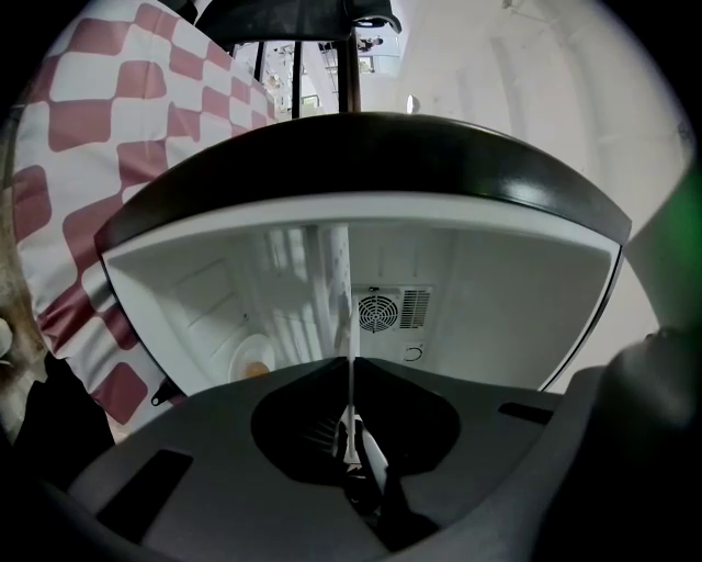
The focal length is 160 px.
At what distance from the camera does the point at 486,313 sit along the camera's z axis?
0.570 ft

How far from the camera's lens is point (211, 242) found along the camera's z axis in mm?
200

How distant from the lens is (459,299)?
0.235 meters

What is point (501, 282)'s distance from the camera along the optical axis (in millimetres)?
149

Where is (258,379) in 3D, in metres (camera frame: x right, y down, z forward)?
(-0.045, 0.049, 0.068)

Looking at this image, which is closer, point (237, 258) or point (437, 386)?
point (437, 386)

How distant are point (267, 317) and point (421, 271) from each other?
31.5 centimetres

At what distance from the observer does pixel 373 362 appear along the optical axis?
94 millimetres

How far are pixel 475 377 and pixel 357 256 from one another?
9.82 inches

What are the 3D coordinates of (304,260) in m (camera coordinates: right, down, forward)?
(-0.076, -0.031, 0.266)

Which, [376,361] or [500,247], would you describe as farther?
[500,247]

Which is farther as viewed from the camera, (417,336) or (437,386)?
(417,336)

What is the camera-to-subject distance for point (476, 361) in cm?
18.2

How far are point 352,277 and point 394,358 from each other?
21.9 centimetres

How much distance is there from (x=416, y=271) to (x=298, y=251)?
0.193 metres

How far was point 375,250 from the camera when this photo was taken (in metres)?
0.250

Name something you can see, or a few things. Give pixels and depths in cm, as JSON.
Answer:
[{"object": "fan vent", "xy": [377, 312], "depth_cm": 28.6}]

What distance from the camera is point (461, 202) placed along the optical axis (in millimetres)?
37
